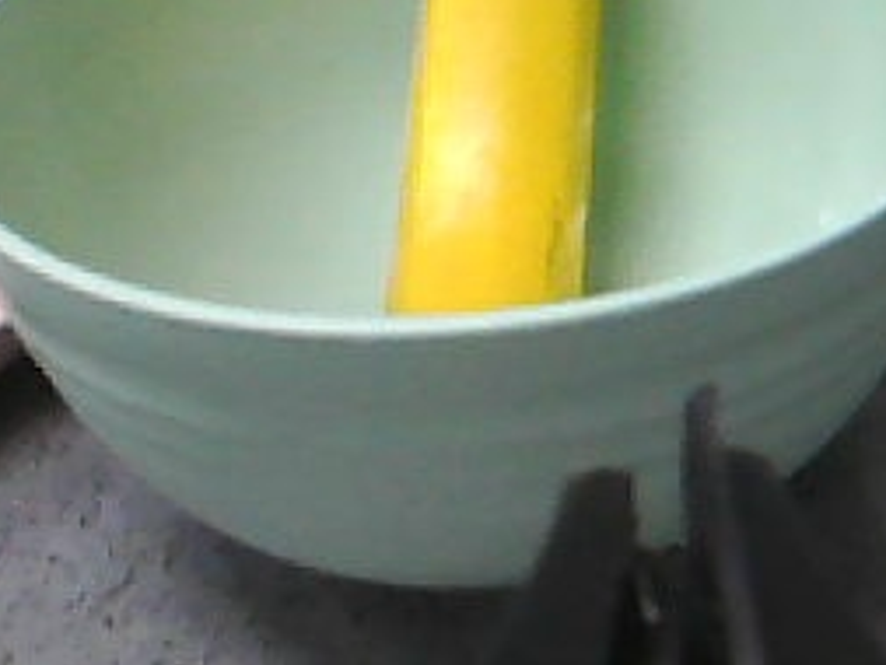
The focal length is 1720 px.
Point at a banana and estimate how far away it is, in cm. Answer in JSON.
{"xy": [492, 236], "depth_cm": 34.7}
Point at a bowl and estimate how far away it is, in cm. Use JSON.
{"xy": [166, 113], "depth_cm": 38.0}
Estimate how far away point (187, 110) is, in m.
0.384
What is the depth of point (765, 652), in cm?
8.7
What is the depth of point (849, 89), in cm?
38.0
